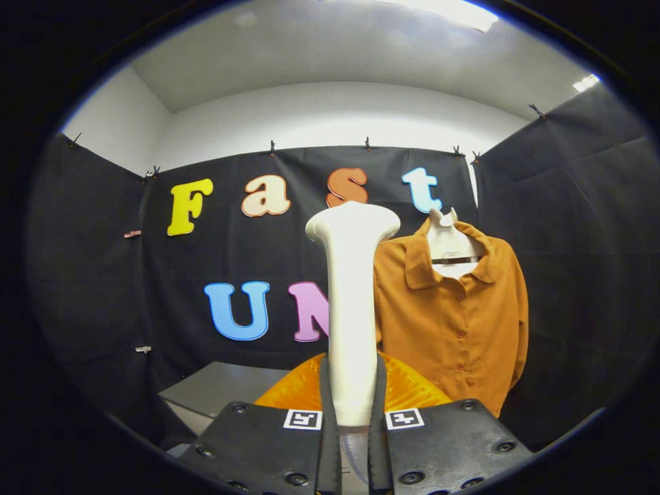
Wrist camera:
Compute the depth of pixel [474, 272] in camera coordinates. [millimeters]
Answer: Depth: 424 mm.
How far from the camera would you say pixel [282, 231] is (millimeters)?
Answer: I'd estimate 1018 mm.
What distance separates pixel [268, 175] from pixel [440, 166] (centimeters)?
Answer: Roughly 96.5 cm in a straight line.
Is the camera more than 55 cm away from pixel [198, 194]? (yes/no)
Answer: Yes.
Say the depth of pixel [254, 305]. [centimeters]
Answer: I'd estimate 94.9 cm.
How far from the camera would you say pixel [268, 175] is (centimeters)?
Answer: It's about 105.8 cm away.
